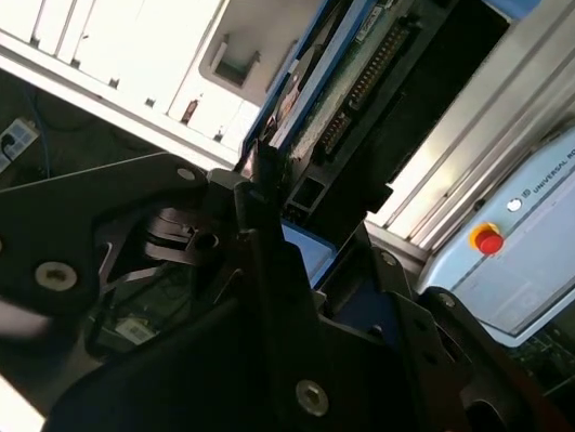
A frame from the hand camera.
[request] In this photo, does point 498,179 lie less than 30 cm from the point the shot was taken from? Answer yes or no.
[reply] No.
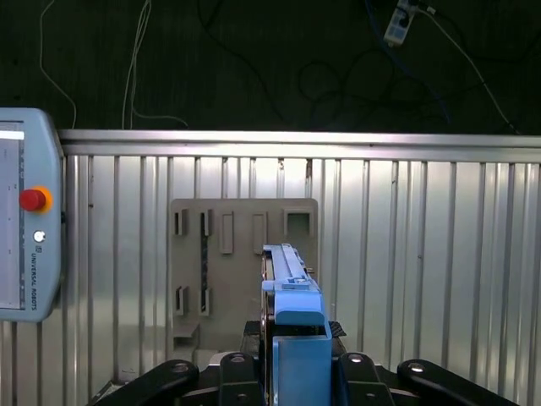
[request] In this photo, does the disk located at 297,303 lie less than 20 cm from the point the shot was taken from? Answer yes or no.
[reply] Yes.
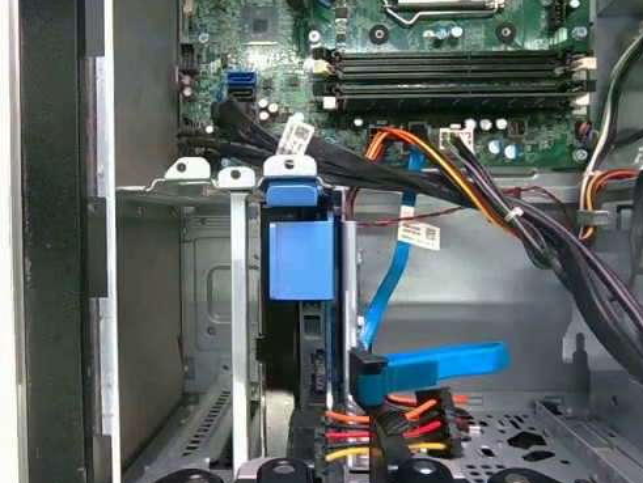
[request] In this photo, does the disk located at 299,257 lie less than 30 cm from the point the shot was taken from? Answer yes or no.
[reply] Yes.
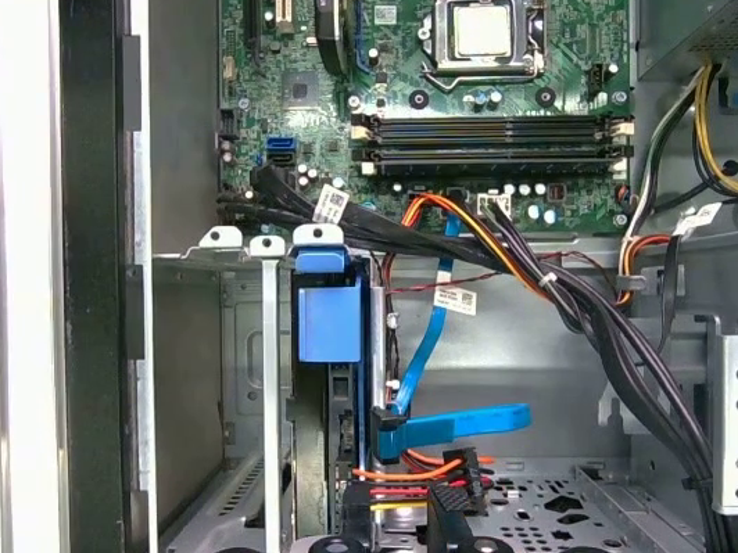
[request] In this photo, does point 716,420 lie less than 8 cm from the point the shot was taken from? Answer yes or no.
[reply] No.
